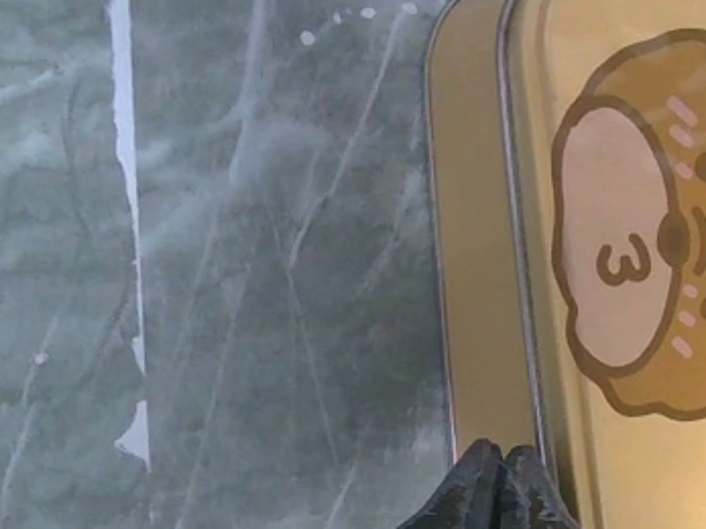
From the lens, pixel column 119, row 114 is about 6.1 in away.
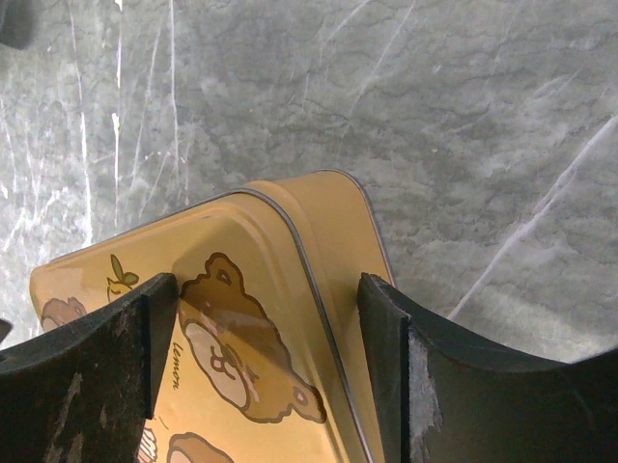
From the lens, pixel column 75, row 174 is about 11.8 in away.
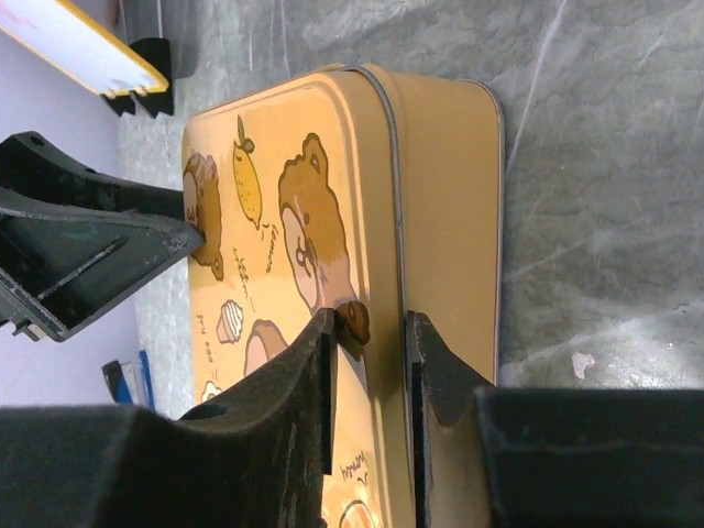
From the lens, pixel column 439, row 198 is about 5.8 in away.
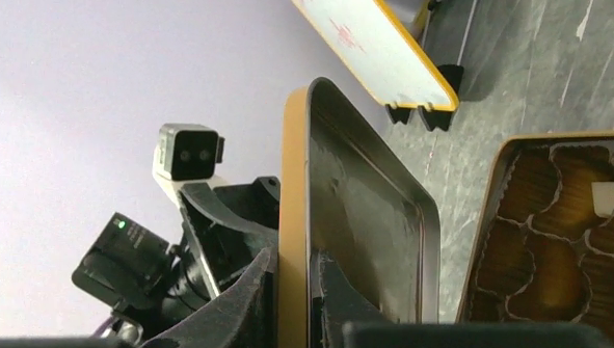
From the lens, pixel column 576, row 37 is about 11.9 in away.
